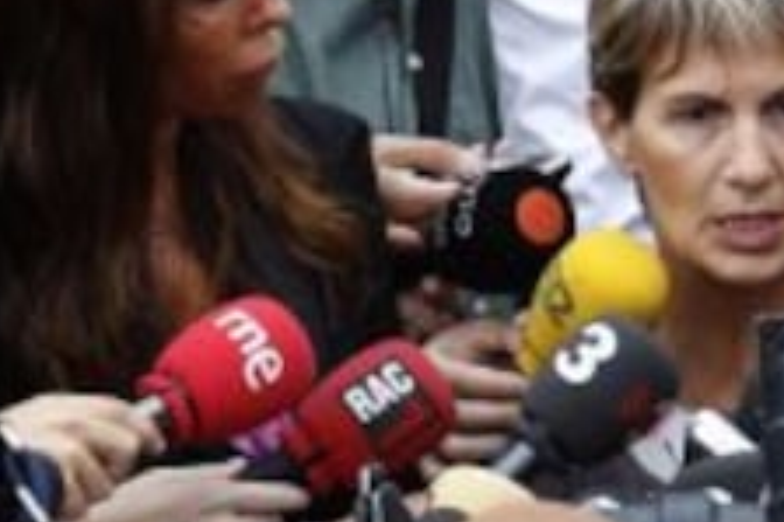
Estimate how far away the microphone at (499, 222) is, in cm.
1181.1
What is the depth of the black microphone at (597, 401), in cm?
1054.0
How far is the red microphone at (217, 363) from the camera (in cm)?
1060.1
